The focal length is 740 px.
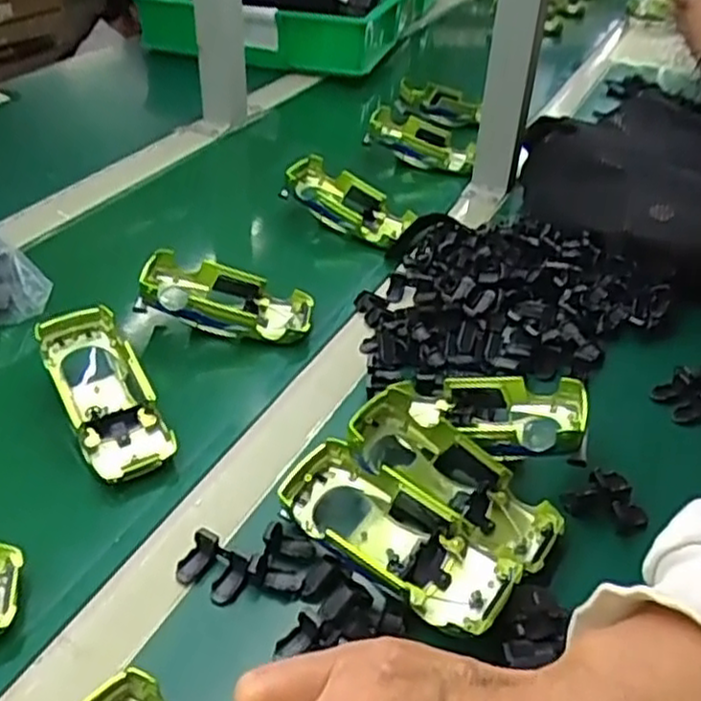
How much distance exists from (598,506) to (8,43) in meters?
2.16

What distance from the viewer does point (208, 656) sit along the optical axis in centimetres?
37.0

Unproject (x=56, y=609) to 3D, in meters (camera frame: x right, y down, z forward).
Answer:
(-0.158, 0.139, 0.396)

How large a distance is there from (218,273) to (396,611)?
321 mm

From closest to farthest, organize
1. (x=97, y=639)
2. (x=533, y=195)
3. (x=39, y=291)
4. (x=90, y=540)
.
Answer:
(x=97, y=639), (x=90, y=540), (x=39, y=291), (x=533, y=195)

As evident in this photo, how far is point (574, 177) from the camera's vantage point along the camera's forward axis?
76.8 cm

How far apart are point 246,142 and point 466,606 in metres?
0.89

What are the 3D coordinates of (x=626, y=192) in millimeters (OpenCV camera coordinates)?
(256, -147, 682)

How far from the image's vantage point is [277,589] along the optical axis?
393 mm

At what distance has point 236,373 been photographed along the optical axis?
58.0cm

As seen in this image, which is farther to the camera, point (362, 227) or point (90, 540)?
point (362, 227)

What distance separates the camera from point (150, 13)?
113.4 cm

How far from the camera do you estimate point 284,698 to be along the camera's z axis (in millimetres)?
197

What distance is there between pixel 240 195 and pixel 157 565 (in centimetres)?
85.4

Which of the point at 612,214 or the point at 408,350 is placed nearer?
the point at 408,350

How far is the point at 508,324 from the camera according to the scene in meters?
0.57

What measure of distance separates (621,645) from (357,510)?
9.81 inches

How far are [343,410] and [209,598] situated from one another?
0.521 feet

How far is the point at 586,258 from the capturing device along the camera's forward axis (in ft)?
2.07

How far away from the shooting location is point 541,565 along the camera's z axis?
0.40 meters

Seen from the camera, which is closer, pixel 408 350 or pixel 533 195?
pixel 408 350

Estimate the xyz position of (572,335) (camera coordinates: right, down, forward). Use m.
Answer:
(0.168, -0.011, 0.560)

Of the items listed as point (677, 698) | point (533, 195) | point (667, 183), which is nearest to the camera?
point (677, 698)
